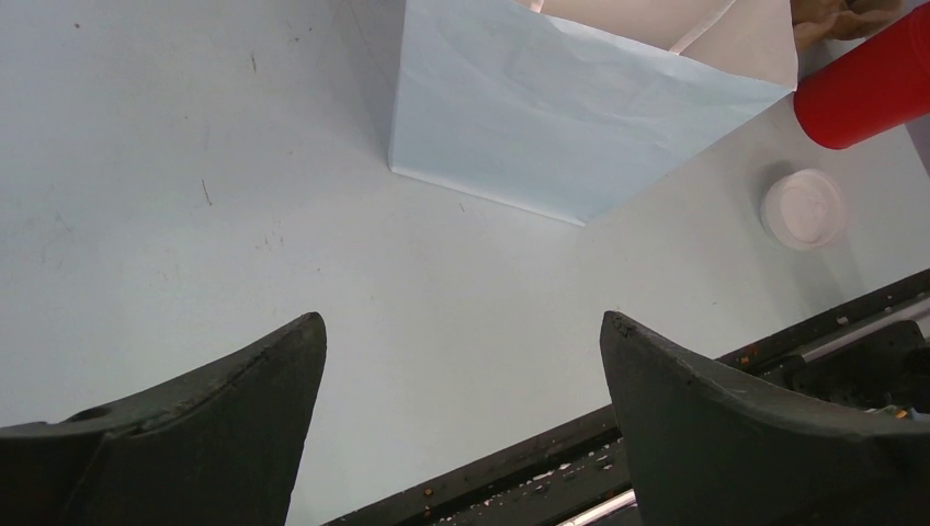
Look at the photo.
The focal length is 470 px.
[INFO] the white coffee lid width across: 9.9 cm
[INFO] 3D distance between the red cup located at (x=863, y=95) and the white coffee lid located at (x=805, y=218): 14.7 cm
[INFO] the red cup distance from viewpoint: 52.4 cm
